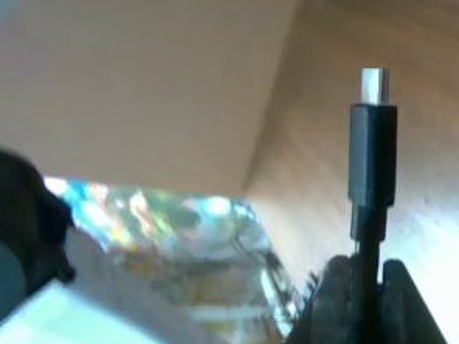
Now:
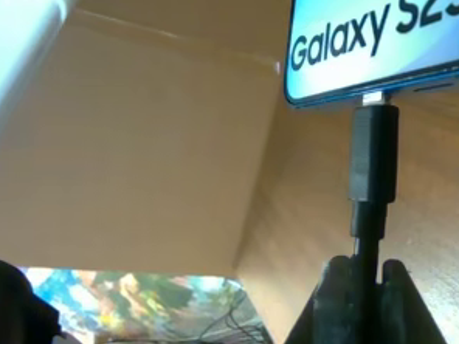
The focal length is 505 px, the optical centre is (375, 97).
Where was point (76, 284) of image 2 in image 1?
[89, 201]
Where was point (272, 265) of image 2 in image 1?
[283, 191]
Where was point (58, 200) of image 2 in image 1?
[68, 115]
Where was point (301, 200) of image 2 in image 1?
[314, 126]
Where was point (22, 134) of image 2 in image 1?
[30, 45]
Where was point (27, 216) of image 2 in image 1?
[38, 128]
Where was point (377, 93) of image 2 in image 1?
moved
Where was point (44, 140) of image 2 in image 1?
[53, 53]
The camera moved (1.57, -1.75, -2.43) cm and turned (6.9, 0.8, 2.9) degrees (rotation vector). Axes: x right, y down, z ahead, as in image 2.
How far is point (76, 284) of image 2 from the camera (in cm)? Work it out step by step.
Same point in image 1: (89, 201)
Lens distortion: small
Corrected for the turn = (89, 201) rotated by (-6.9, -0.8, -2.9) degrees = (77, 283)
Parallax in x = 77 − 76 = 1 px, too small to triangulate
Depth ≈ 202.9 cm
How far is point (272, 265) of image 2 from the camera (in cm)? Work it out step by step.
Same point in image 1: (283, 191)
Lens distortion: small
Corrected for the turn = (283, 191) rotated by (-6.9, -0.8, -2.9) degrees = (279, 261)
Parallax in x = 279 − 272 = 7 px, too small to triangulate
Depth ≈ 78.0 cm
